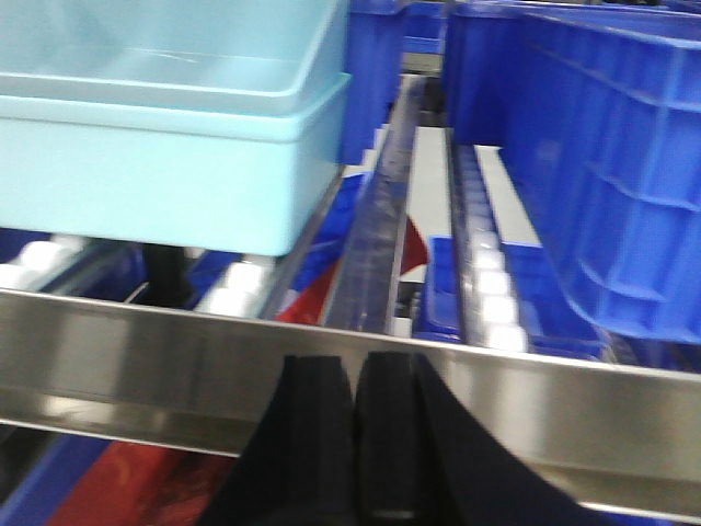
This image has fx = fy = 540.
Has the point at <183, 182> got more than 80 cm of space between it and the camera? No.
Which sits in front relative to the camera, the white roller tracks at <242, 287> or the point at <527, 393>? point at <527, 393>
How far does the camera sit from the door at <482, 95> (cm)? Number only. Not in view.
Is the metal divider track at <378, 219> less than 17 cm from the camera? No.
